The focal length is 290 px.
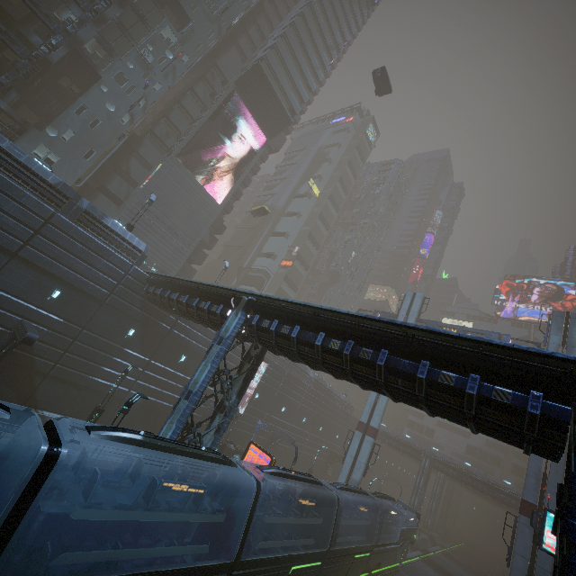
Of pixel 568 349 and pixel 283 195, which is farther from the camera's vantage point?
pixel 283 195

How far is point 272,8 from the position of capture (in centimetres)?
4788

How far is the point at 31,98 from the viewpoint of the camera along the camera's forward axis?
30.2 m

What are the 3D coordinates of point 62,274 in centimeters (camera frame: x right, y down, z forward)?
(-1578, -91, 2016)

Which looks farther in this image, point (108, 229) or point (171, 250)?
point (171, 250)

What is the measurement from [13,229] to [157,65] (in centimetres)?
2832

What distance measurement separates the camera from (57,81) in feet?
103

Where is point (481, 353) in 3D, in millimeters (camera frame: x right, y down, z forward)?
(5577, 1885, 8320)

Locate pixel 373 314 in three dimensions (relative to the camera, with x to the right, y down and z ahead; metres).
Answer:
(11.79, 3.64, 39.50)

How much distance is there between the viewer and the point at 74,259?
2055 centimetres

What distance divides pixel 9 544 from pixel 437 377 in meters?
11.1

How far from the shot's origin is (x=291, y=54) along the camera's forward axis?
43.8m

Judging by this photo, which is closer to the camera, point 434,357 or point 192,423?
point 434,357

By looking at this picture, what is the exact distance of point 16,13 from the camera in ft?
84.5

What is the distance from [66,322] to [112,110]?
2479 cm

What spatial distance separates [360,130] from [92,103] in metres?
66.0

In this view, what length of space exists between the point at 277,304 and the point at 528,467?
2536 centimetres

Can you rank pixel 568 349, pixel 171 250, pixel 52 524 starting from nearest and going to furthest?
pixel 52 524
pixel 568 349
pixel 171 250

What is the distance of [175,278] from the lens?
69.5ft

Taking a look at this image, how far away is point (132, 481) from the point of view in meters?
9.73

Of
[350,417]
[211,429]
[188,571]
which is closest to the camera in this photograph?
[188,571]

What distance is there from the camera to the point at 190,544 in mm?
10719

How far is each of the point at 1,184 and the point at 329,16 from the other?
56.2 meters
